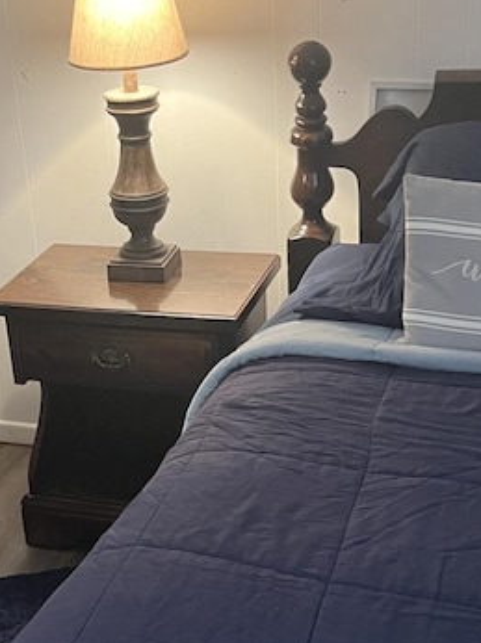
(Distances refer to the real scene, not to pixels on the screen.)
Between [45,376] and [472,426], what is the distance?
1.09 metres

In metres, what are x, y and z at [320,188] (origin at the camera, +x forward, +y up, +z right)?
(2.47, 0.27, 0.16)

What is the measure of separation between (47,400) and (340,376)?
89 centimetres

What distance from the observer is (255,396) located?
1865mm

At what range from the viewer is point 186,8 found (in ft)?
8.29

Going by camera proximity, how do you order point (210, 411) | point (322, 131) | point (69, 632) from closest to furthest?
point (69, 632), point (210, 411), point (322, 131)

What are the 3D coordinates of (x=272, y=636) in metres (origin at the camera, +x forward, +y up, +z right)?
(1.26, -0.35, 0.04)

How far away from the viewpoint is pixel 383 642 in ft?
4.07

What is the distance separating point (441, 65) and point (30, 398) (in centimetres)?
132

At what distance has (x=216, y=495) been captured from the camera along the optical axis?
1.57m

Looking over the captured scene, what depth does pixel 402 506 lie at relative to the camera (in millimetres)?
1511

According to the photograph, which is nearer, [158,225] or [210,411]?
[210,411]

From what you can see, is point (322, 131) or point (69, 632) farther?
point (322, 131)

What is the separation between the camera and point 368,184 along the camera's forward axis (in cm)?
247

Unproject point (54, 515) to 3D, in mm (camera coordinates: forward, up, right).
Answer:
(2555, -438, -420)

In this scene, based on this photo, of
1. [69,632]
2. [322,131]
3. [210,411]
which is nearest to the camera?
[69,632]

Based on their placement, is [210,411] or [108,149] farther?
[108,149]

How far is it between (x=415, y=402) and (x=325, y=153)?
0.80 m

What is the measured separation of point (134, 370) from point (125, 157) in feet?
1.45

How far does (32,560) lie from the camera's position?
8.36 ft

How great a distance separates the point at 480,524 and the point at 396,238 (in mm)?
766

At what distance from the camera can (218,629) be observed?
127cm

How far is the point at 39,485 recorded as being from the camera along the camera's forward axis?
101 inches
